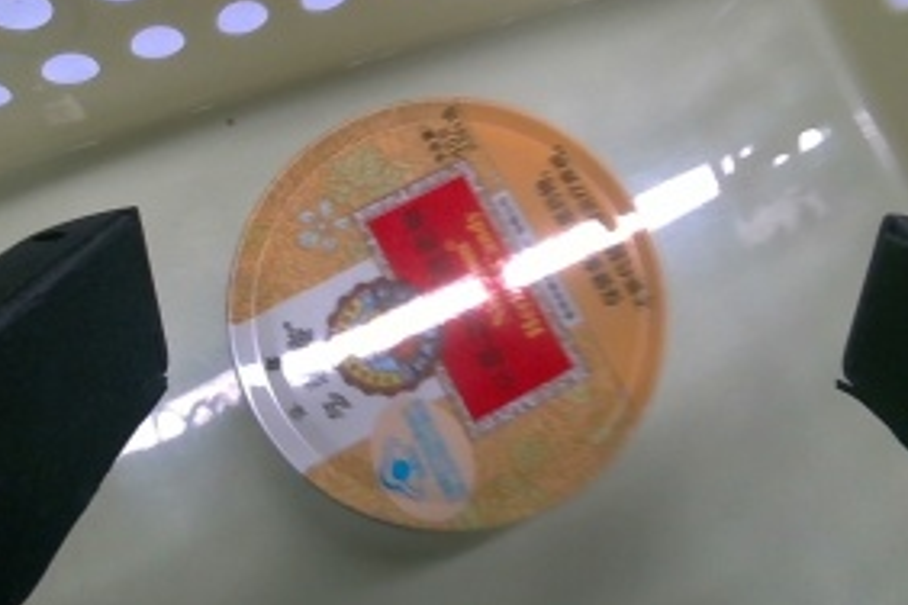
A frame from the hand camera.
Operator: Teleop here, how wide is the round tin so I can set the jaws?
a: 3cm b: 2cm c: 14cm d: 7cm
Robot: d
